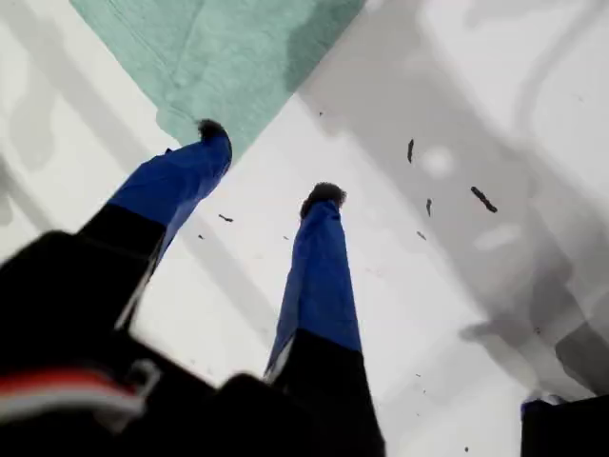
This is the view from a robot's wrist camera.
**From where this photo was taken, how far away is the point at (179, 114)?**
That's 288 mm.

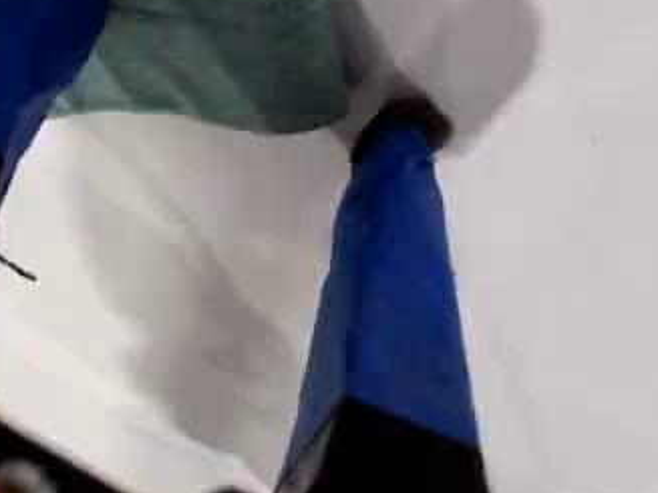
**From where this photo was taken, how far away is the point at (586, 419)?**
That's 242 mm.

